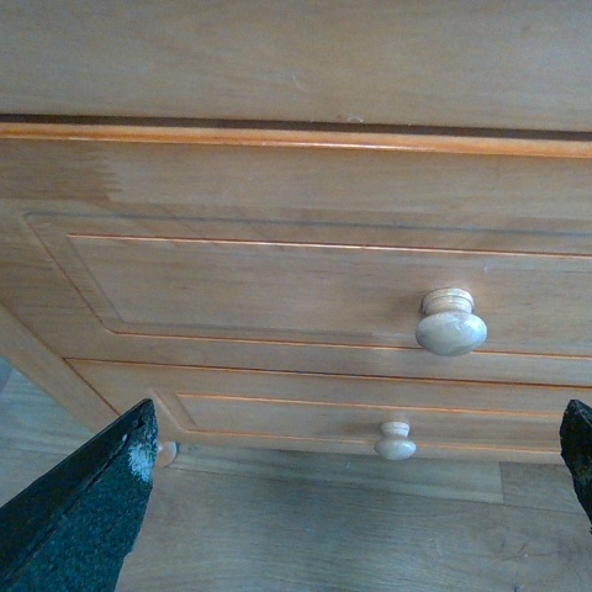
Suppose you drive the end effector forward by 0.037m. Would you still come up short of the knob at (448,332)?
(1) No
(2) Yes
2
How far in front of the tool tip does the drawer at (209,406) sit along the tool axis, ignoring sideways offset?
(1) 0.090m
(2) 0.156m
2
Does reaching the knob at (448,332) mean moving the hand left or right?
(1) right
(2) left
1
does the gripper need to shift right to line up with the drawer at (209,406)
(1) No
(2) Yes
1
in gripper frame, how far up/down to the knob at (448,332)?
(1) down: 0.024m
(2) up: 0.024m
1
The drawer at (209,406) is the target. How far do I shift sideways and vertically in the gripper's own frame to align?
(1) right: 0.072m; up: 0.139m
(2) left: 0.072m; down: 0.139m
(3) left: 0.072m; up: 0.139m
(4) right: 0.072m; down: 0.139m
2
